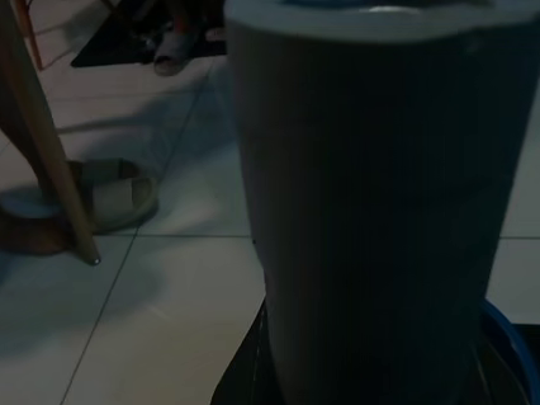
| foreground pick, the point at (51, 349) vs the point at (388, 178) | The point at (388, 178). |
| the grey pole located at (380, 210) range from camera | 5.2 centimetres. |
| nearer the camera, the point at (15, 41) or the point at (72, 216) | The point at (15, 41). |
